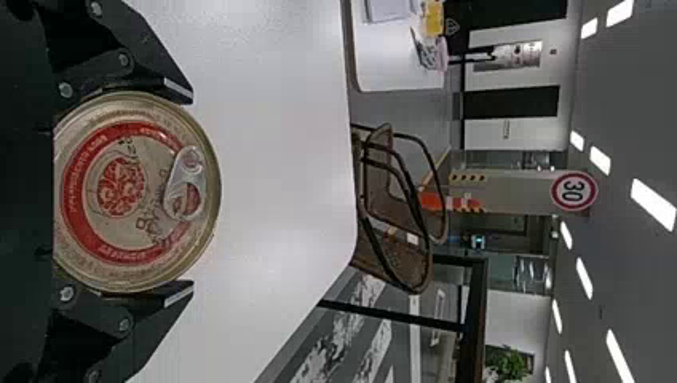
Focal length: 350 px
Estimate depth: the surface at (657, 304).
Answer:
3.75 m
How far is the surface at (629, 82) located from the surface at (478, 176)?
Answer:
2.32 m
the depth at the surface at (629, 82)?
Answer:
4.61 m
